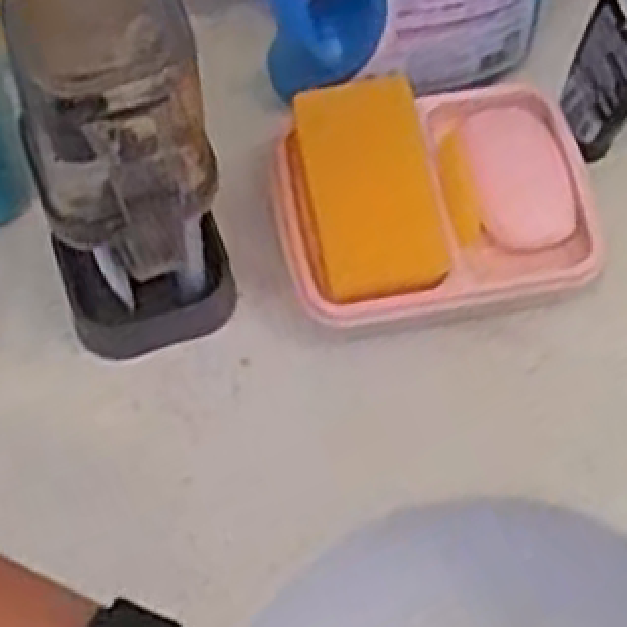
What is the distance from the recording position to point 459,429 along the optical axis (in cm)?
61.4

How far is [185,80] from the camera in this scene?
1.589 ft

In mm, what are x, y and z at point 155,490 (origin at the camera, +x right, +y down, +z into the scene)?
(-75, 84, 599)

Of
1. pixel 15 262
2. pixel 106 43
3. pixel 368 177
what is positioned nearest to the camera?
pixel 106 43

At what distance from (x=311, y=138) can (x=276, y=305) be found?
0.09 m

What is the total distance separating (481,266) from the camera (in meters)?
0.62

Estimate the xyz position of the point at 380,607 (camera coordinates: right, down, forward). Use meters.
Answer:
(0.031, 0.137, 0.586)

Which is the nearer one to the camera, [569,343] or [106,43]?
[106,43]

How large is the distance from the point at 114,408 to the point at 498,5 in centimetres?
27.3

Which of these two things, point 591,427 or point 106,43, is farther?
point 591,427

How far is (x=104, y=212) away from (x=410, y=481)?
205 millimetres

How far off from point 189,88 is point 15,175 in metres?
0.15

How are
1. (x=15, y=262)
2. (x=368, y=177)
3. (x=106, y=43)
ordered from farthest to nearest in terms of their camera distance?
(x=15, y=262), (x=368, y=177), (x=106, y=43)

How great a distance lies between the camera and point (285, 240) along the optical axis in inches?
24.18

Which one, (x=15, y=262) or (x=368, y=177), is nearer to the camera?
(x=368, y=177)

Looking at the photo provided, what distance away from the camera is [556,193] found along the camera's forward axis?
0.62m

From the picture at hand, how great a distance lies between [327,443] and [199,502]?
0.221 feet

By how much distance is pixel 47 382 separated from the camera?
62.1 cm

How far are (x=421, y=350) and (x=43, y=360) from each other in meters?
0.19

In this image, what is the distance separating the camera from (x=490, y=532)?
0.60 meters

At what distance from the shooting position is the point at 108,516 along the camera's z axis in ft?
1.95

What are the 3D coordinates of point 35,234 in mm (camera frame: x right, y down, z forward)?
(-144, -41, 649)

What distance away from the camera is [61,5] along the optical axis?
1.477 feet
